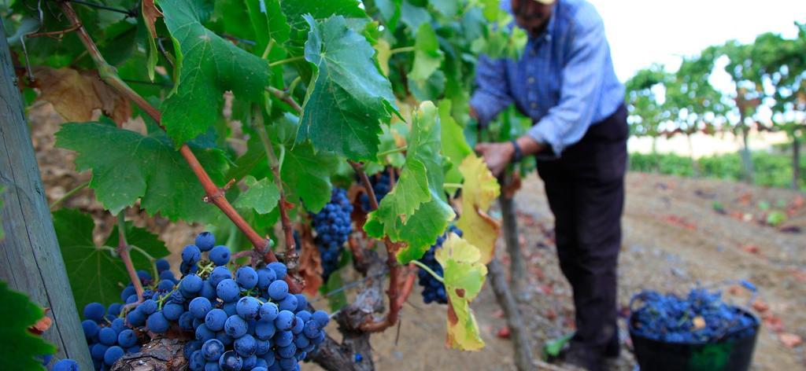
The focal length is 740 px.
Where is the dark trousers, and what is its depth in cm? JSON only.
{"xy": [591, 226], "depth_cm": 310.5}
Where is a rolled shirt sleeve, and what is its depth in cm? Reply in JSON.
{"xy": [577, 86], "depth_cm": 277.4}
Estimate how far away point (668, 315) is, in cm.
304.6
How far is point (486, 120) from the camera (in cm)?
321.2
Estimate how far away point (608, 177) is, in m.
3.068
